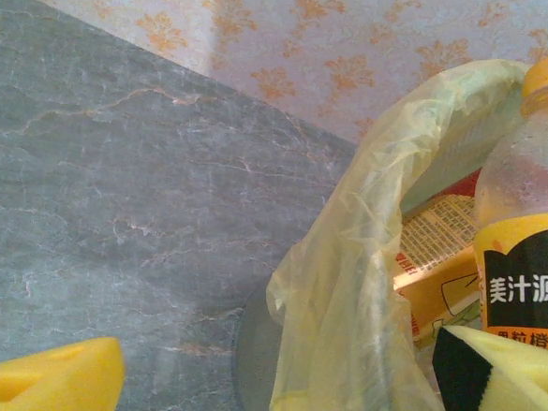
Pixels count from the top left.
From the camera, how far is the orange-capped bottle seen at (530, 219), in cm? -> 12.3 cm.
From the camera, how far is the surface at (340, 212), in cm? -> 12.7 cm.
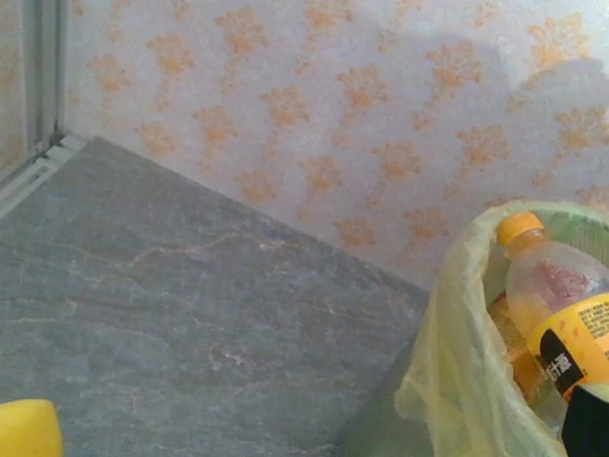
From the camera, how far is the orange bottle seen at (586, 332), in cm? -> 28.0 cm.
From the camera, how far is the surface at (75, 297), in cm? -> 51.8 cm.
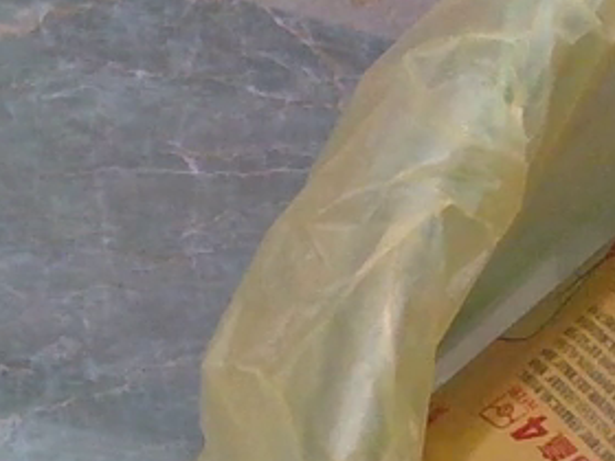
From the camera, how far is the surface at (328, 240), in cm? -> 10.1 cm.
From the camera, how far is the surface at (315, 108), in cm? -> 43.8 cm.
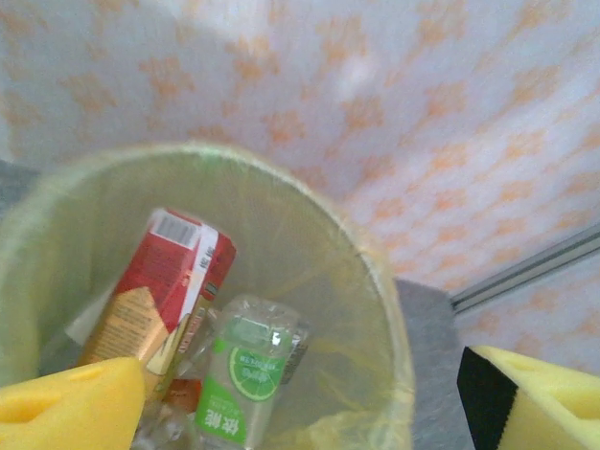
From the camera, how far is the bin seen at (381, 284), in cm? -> 31.0 cm.
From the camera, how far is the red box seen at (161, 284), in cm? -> 25.9 cm.
